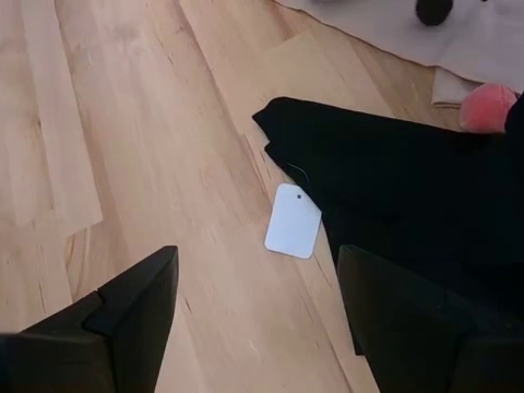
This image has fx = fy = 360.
Operator: Let's figure out how wide the small white tag near (295, 218) is.
Robot: I'd put it at 1.4 inches.
Operator: So how far away from us is the small white tag near (295, 218) in this picture?
Robot: 10.4 inches.
Operator: What depth would a depth sensor at the camera report for the black cloth near (455, 202)?
Robot: About 9.1 inches.
